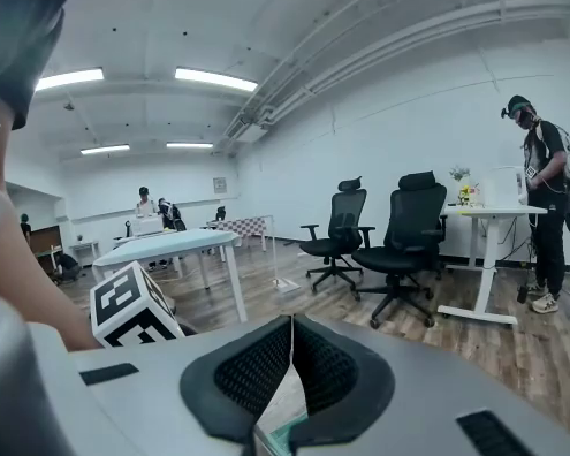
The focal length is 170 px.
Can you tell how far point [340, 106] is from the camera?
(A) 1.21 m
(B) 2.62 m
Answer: (B)
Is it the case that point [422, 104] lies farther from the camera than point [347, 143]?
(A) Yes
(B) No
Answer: (B)
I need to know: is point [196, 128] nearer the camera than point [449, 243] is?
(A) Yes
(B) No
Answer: (B)
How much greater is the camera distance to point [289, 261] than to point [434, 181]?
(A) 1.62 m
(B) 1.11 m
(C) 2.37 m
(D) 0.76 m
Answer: (A)
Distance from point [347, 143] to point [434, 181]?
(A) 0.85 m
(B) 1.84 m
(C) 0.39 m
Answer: (B)
